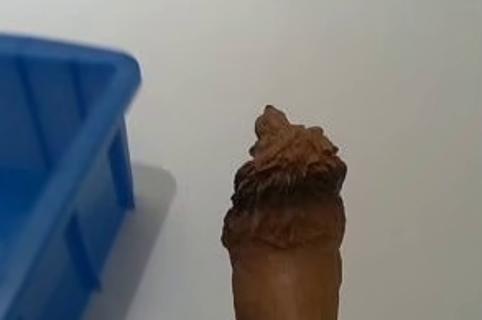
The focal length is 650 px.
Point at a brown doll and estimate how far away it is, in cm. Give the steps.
Location: (285, 220)
Opposite edges: (233, 297), (337, 303)
Span in pixels = √((337 - 233)² + (303 - 297)²) = 104 px
Physical span ≈ 2.7 cm
Distance = focal length × physical span / span in pixels = 650 × 2.7 / 104 = 16.9 cm
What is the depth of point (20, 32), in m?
0.408
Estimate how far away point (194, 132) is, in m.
0.347
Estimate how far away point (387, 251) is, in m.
0.293
